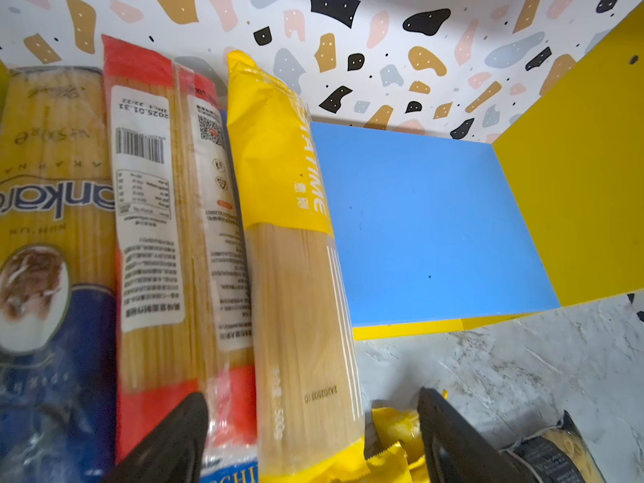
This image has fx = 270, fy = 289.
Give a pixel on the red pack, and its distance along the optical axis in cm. (151, 209), 16.4 centimeters
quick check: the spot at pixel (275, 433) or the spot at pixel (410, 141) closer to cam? spot at pixel (275, 433)
